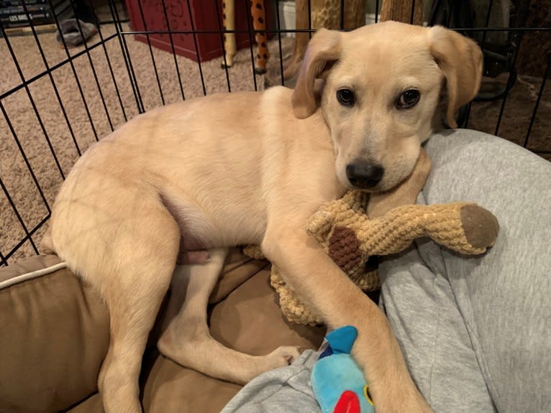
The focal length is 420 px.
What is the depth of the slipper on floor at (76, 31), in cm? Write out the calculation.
Edge pixels: (56, 32), (96, 32)
Physical span ≈ 13.4 cm
Apparent span = 96 - 56 = 40 px
Distance from the camera = focal length * physical span / apparent span = 420 * 13.4 / 40 = 140.7 cm
